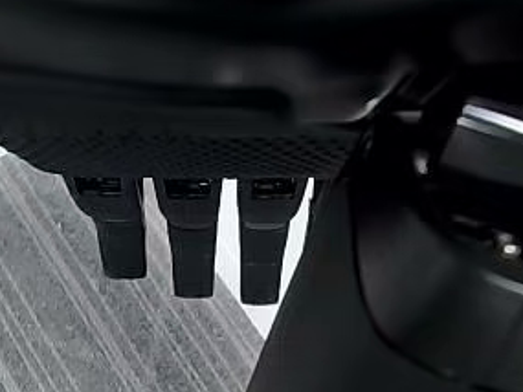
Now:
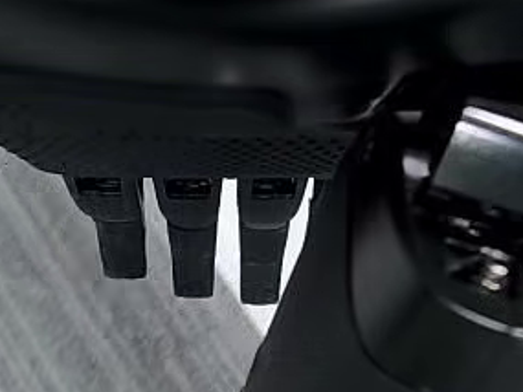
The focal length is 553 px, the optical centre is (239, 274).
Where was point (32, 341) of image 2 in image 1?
out of view
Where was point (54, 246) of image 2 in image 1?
[101, 310]
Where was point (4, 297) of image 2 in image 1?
[56, 358]
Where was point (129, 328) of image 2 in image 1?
[172, 386]
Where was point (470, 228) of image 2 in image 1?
on the gripper
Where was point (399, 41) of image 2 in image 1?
on the gripper
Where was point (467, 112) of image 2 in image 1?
on the gripper
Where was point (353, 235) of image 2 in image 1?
on the gripper
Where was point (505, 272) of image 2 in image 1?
on the gripper
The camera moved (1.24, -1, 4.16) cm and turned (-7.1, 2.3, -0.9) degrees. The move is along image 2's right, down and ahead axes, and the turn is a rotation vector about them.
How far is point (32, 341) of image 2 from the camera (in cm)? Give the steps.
In image 1: out of view, so can't triangulate
Depth: about 56.0 cm
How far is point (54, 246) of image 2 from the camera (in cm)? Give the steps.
In image 1: (101, 310)
Lens distortion: small
Without the rotation = (101, 310) rotated by (7.1, -2.3, 0.9) degrees = (77, 239)
Shift in x = 77 - 54 = 23 px
Pixels from centre = 77 - 239 = -162 px
Depth = (focal length * move right - pixels from centre * move ahead) / shift = (553 * 1.24 - (-162) * 4.16) / 23 = (685.72 - (-673.92)) / 23 = 1359.64 / 23 = 59.1 cm
